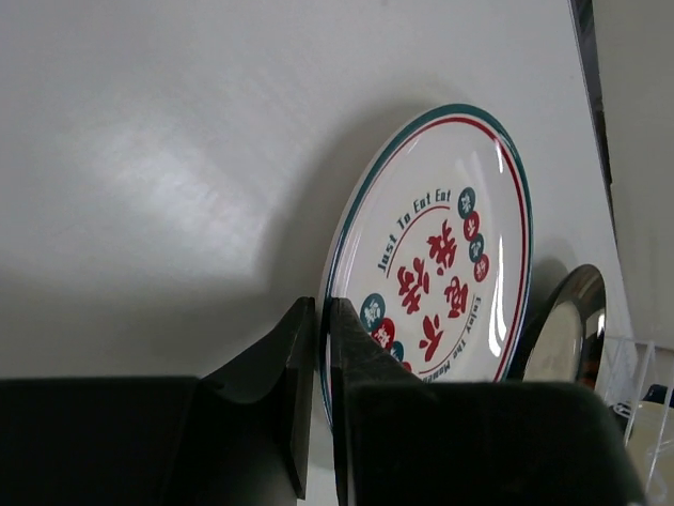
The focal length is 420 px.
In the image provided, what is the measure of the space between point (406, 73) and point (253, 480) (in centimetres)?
16.5

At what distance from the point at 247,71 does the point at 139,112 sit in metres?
0.035

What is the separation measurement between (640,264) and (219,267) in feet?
2.177

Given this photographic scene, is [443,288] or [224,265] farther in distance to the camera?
[443,288]

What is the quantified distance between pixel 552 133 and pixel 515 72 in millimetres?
78

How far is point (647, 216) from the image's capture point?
501 mm

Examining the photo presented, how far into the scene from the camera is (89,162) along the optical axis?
0.325ft

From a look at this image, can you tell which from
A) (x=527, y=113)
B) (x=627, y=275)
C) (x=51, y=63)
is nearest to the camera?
(x=51, y=63)

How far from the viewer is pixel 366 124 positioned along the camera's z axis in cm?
16.1

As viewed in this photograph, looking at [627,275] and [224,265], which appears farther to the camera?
[627,275]

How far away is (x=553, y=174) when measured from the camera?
0.316 metres

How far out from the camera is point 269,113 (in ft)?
0.429

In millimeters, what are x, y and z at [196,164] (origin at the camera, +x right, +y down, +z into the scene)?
(-40, -25, 118)

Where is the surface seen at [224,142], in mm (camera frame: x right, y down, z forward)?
(-33, -32, 122)

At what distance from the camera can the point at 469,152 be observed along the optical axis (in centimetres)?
20.0

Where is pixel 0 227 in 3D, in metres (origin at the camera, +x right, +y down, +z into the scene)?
(-0.073, -0.006, 0.090)

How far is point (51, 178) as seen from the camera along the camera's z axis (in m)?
0.094

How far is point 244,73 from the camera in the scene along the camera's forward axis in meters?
0.122

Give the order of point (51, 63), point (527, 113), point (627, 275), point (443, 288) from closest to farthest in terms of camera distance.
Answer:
point (51, 63) < point (443, 288) < point (527, 113) < point (627, 275)

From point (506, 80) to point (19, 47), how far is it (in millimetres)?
231

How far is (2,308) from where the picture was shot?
92 millimetres

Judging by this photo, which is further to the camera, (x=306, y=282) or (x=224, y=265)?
(x=306, y=282)

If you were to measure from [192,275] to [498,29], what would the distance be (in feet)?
0.681
